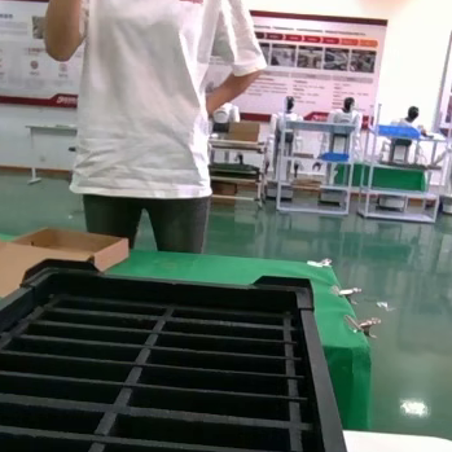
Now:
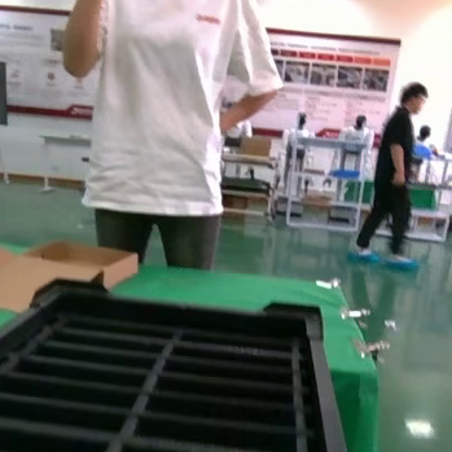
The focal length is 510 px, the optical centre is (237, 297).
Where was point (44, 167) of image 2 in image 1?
[31, 158]
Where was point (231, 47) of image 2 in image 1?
[214, 27]
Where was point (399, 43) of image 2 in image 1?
[386, 23]
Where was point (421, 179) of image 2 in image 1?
[410, 160]
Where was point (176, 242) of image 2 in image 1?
[166, 227]
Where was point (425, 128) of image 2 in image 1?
[413, 109]
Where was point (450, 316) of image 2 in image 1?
[441, 296]
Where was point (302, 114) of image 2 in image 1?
[290, 98]
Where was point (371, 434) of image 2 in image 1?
[364, 408]
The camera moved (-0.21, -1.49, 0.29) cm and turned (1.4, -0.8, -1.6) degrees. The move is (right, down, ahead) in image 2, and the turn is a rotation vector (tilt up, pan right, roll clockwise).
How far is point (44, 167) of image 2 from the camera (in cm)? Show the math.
In image 1: (31, 158)
Lens distortion: small
With the camera's turn undone = (31, 158) rotated by (-1.4, 0.8, 1.6) degrees = (44, 167)
Disparity in x = 44 - 44 = 0 px, too small to triangulate
Depth by eye ≈ 738.9 cm
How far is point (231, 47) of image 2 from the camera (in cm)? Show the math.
In image 1: (214, 27)
Lens distortion: small
With the camera's turn undone = (214, 27) rotated by (-1.4, 0.8, 1.6) degrees = (229, 42)
Disparity in y = 42 - 47 = -5 px, too small to triangulate
Depth by eye ≈ 131.6 cm
